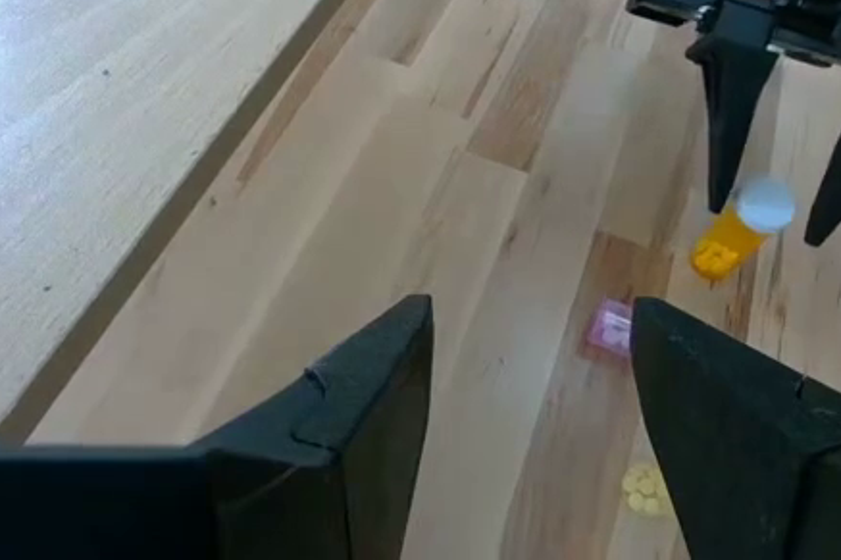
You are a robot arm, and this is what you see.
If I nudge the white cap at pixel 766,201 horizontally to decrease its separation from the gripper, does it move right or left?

left

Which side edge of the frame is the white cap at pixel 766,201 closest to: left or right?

right

